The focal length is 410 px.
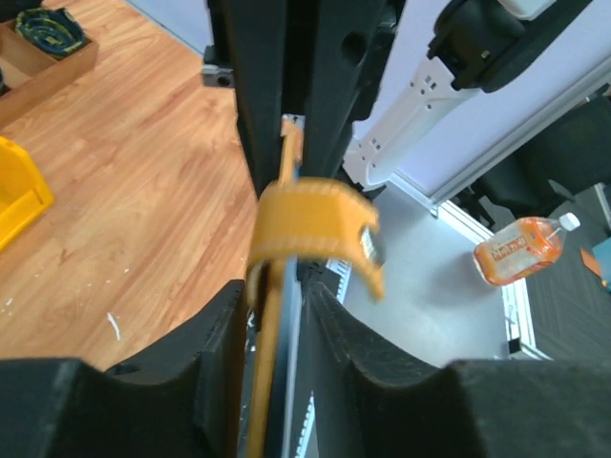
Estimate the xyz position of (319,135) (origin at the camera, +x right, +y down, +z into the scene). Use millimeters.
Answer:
(4, -30, 135)

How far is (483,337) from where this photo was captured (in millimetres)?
813

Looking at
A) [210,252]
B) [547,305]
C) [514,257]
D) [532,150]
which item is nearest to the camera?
[210,252]

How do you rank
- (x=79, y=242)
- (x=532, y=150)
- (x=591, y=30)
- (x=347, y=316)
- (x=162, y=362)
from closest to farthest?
(x=162, y=362) < (x=347, y=316) < (x=79, y=242) < (x=591, y=30) < (x=532, y=150)

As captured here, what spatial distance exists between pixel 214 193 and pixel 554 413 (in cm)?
62.3

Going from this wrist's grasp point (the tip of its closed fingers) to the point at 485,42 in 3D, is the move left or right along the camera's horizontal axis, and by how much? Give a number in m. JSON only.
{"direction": "right", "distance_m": 0.190}

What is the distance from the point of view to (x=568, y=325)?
2.827 metres

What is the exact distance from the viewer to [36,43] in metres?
0.530

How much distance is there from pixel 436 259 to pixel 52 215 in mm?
703

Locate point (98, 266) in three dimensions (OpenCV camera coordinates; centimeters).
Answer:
(-24.5, 4.5, 47.0)

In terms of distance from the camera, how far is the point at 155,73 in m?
0.703

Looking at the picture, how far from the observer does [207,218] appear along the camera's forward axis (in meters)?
0.597

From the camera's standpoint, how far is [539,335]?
255.1 cm

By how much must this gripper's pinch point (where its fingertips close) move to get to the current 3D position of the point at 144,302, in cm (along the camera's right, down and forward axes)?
(-18.1, 6.8, 32.9)

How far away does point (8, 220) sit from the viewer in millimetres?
400

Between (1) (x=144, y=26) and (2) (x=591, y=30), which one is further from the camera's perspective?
(1) (x=144, y=26)

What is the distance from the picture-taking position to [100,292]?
0.456 m

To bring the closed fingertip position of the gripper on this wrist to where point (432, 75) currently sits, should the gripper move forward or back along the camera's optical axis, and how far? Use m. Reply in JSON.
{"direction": "forward", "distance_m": 0.326}

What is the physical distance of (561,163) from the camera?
2342mm

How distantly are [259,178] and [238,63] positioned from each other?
0.123 feet

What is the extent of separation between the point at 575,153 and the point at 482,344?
6.603 feet

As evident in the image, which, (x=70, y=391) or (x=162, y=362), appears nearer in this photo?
(x=70, y=391)

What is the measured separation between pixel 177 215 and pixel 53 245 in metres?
0.165

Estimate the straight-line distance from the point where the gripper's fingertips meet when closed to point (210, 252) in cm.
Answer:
43.9

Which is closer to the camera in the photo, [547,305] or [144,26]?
[144,26]

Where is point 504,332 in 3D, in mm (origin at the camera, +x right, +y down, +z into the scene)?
(402, 211, 862)

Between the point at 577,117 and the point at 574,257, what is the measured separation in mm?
1542
